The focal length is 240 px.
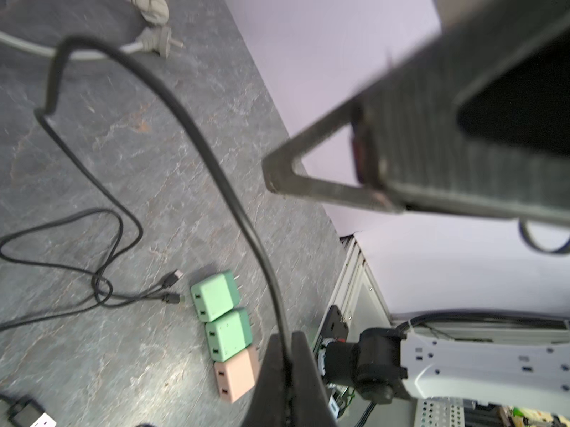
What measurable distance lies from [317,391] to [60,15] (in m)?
0.376

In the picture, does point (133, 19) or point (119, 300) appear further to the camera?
point (133, 19)

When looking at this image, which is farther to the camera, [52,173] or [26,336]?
[52,173]

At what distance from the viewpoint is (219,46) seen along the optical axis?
0.418 metres

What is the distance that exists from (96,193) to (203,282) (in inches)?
5.27

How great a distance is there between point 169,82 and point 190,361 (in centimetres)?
32.6

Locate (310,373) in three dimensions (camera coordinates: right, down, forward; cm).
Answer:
(0.8, 4.5, 7.2)

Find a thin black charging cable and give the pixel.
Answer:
[232, 192]

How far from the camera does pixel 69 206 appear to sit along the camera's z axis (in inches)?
8.20

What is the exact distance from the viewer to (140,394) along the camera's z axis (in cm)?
21.7

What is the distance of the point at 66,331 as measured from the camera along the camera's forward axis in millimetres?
189

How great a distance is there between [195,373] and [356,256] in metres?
0.492

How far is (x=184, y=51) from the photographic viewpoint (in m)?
0.353

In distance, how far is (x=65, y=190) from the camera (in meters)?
0.209

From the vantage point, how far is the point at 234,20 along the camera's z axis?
519mm

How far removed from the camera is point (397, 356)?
32.6cm

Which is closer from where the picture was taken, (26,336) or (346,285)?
(26,336)

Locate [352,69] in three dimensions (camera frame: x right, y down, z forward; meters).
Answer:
(0.135, -0.271, 0.481)
